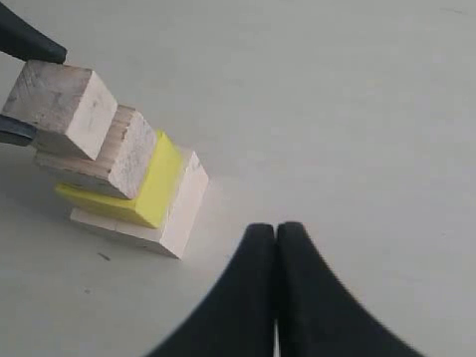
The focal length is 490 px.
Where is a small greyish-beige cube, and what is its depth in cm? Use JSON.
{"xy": [64, 100], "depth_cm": 27.1}
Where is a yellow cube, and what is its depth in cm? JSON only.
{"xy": [145, 209], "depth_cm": 35.6}
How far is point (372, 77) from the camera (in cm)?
52.3
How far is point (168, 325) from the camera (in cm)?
43.1
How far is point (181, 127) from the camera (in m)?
0.51
